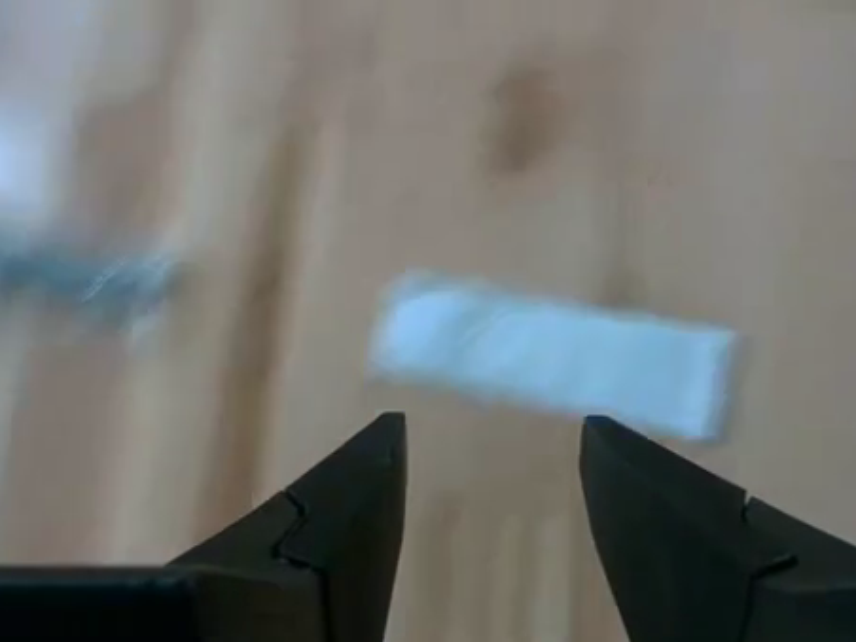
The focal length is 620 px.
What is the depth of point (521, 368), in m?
0.167
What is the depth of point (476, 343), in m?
0.171
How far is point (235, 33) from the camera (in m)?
0.201
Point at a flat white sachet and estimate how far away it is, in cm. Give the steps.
Position in the image: (553, 356)
Endpoints: (377, 322), (729, 388)
Size in pixels = sqrt((729 - 377)^2 + (388 - 322)^2) = 358 px
True size: about 9.6 cm
Distance = focal length * true size / size in pixels = 620 * 9.6 / 358 = 16.6 cm
